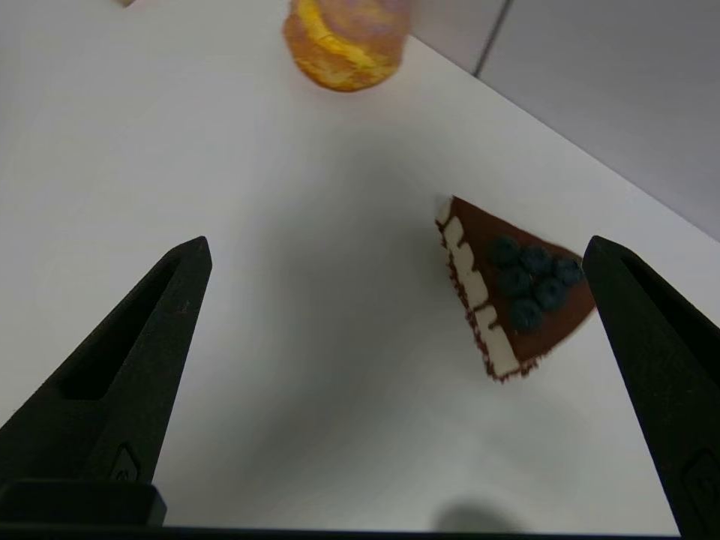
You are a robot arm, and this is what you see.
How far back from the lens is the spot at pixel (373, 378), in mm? approximately 280 mm
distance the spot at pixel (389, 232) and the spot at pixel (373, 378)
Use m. approximately 0.092 m
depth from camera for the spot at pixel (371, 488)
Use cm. approximately 26.1 cm
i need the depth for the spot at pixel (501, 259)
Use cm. approximately 23.5 cm
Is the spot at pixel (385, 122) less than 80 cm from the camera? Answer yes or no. yes
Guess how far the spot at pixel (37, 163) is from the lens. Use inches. approximately 11.8 in
